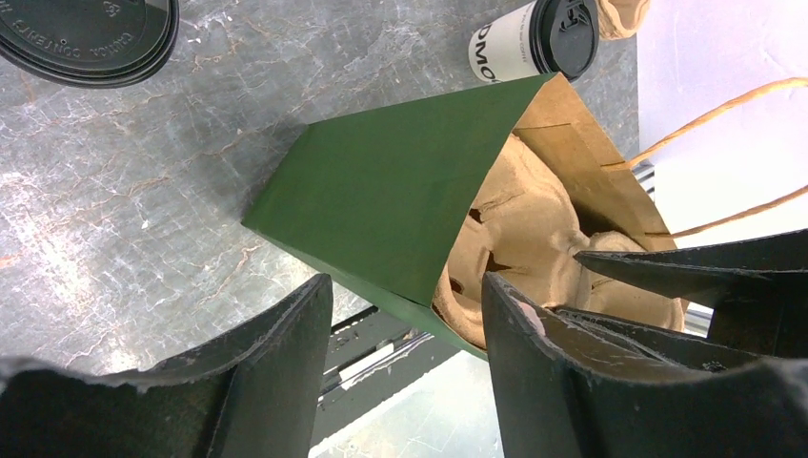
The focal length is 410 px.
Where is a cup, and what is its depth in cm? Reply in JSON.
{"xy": [539, 40], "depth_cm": 38.0}
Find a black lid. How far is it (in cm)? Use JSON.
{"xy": [88, 43], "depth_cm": 19.8}
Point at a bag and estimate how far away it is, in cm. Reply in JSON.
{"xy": [363, 204], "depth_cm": 20.0}
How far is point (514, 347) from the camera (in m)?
0.10
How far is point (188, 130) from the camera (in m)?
0.33
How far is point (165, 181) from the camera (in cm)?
32.8
